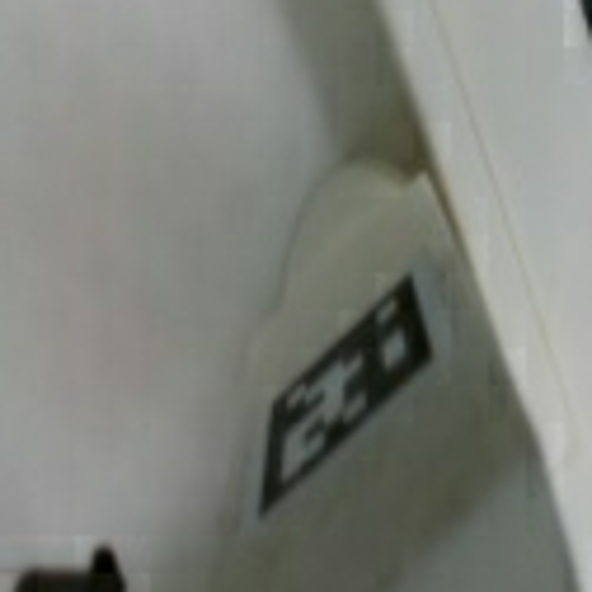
point x=505, y=256 depth (from camera) (centimetres): 12.1
camera depth of point x=16, y=124 (centimetres): 14.5
point x=307, y=143 distance from viewpoint (centimetres): 14.6
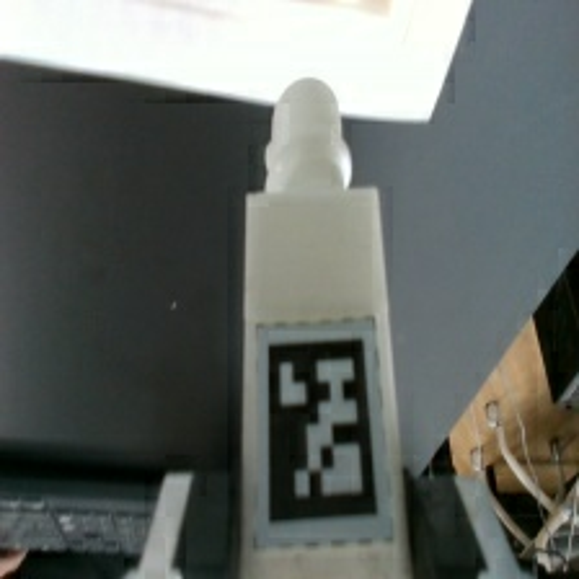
point x=171, y=112 depth (from camera) (centimetres): 20.5
camera depth of point x=68, y=50 (centimetres): 15.2
point x=104, y=479 distance from viewpoint (centimetres): 42.9
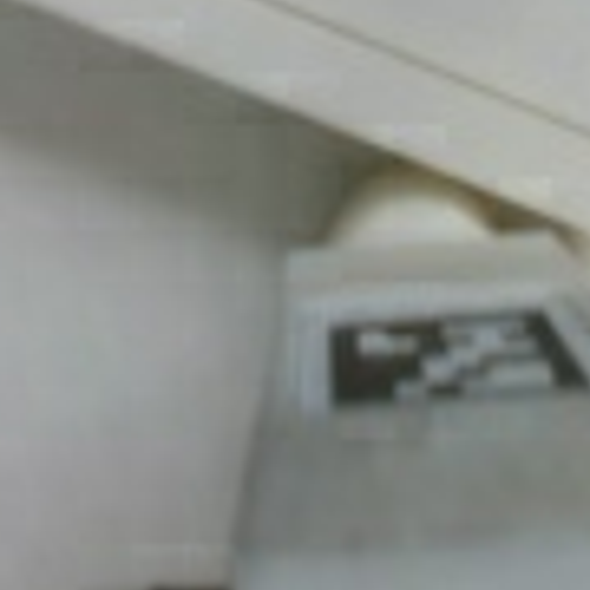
point x=363, y=22 depth (from camera) (centimetres): 12.0
camera depth of point x=55, y=324 (centimetres): 15.5
point x=101, y=81 distance from viewpoint (centimetres): 15.1
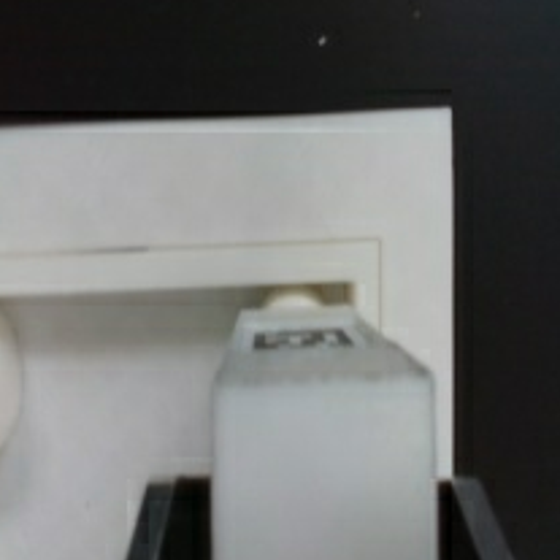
point x=98, y=22 depth (from camera) (centimetres): 14.9
camera depth of point x=47, y=315 (centimetres): 15.4
point x=109, y=193 distance from viewpoint (centimetres): 12.3
